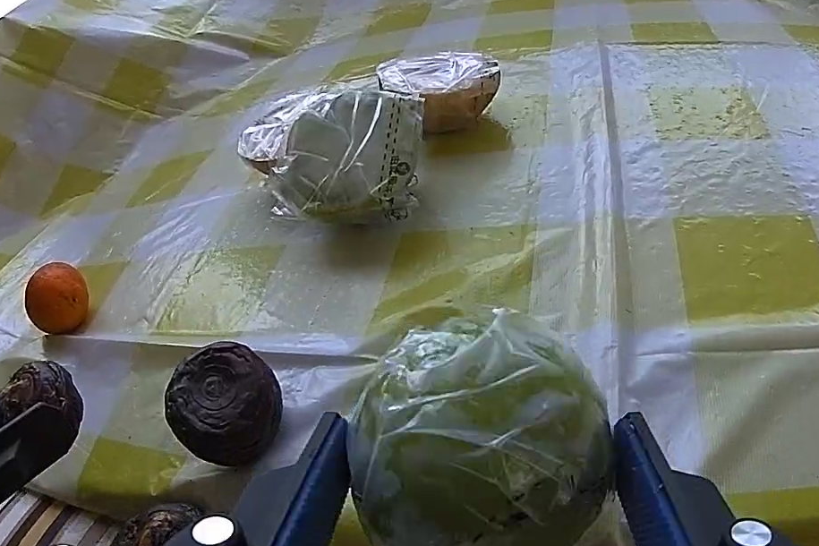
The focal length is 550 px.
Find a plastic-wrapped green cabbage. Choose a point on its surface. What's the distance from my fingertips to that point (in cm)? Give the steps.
Where the fingertips would meet: pixel (487, 440), depth ≈ 12.9 cm
Plastic-wrapped green cabbage: pixel (479, 456), depth ≈ 9.4 cm
Ahead = object depth − fingertip depth = 9.4 − 12.9 = -3.5 cm
Right of the fingertips ≈ -0.2 cm
Down from the fingertips ≈ -0.7 cm
Distance = √(ahead² + right² + down²) = √((-3.5)² + (-0.2)² + (-0.7)²) = 3.6 cm
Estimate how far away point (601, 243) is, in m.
0.200
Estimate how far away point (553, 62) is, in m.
0.321
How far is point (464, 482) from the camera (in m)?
0.093
